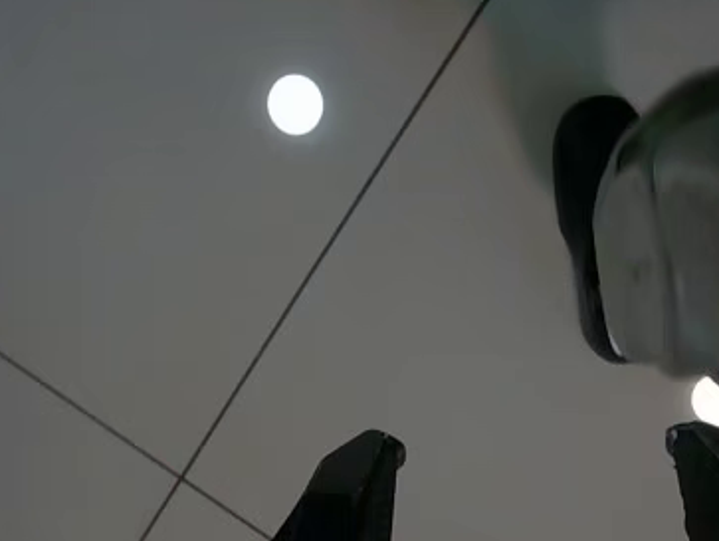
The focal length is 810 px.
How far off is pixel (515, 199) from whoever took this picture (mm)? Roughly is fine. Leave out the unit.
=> 599
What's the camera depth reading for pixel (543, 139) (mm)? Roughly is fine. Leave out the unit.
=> 585
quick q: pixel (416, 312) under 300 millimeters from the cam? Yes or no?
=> No.
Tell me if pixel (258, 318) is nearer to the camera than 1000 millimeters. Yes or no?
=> Yes.
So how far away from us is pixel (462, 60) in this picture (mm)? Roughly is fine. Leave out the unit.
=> 590
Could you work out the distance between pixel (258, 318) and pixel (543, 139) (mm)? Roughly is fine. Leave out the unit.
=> 269
